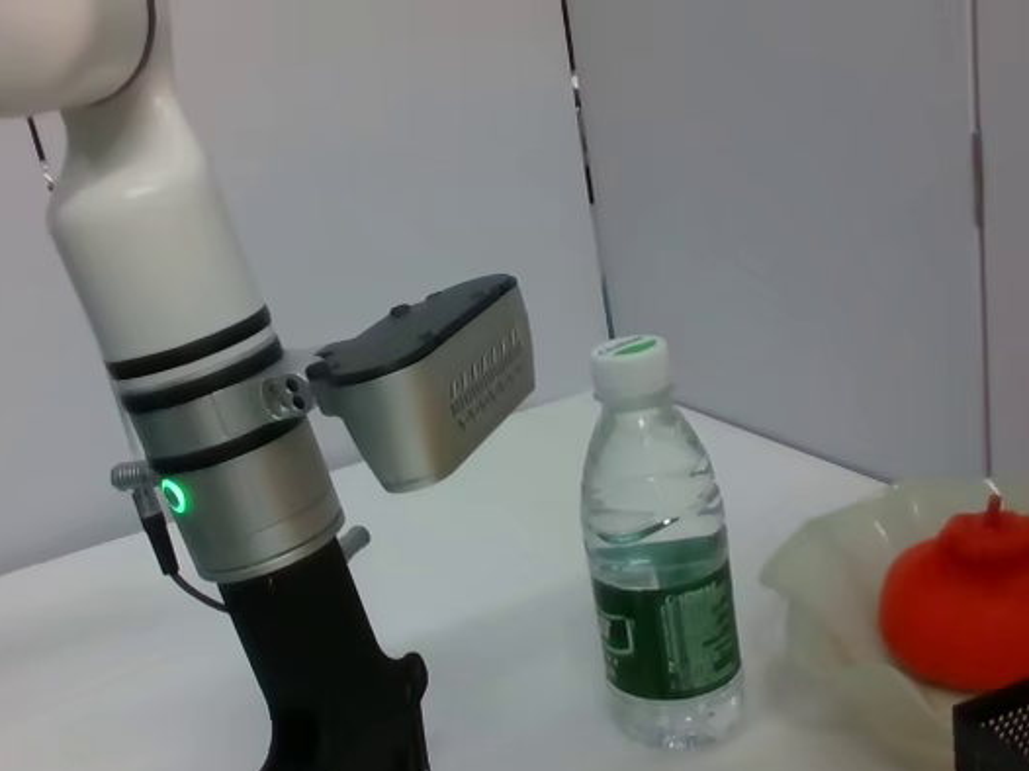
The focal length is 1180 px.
What is the depth value of the bottle in mm? Number only.

482

What's your best estimate of how long the bottle is in mm? Number only.

178

How wide should I open the fingers to get around the bottle in mm? Number only.

57

